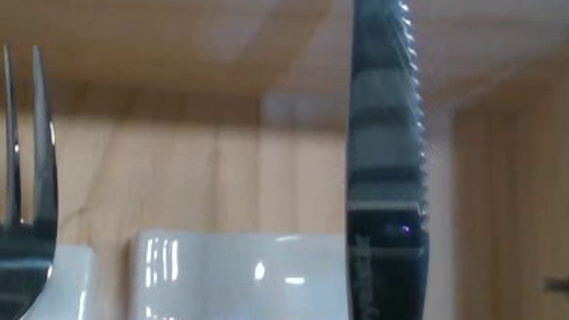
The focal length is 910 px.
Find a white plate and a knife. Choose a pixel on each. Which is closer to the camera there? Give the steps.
White plate: at (204, 287), depth ≈ 27.1 cm
Knife: at (385, 124), depth ≈ 16.7 cm
Compare the depths: 16.7 < 27.1
Closer to the camera: knife
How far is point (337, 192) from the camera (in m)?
0.297
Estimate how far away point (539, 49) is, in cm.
26.5
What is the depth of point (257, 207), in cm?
29.4
